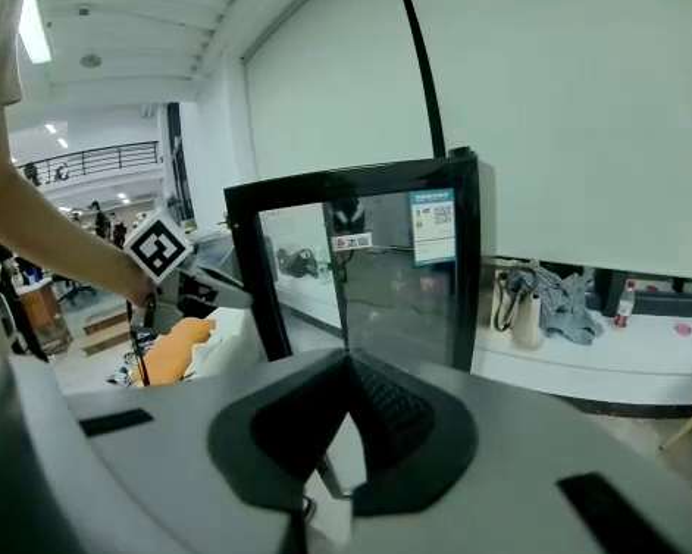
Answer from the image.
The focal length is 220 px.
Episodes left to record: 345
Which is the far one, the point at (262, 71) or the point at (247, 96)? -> the point at (247, 96)
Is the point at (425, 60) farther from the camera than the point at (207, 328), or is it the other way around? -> the point at (207, 328)
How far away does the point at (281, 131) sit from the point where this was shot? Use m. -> 1.50 m
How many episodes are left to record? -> 345 episodes
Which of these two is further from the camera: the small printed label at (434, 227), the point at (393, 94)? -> the point at (393, 94)
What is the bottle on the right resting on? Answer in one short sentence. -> The bottle is on a long white surface.
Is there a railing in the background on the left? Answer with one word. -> Yes
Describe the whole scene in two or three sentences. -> A gripper with dark jaws is in the foreground, facing a black-framed glass door with stickers on it. On the left, a person's arm holds a device with a black-and-white square marker, and a large indoor space with a railed upper level is behind it. On the right, a bag, some cloth and a bottle rest on a white surface below a large pale panel.
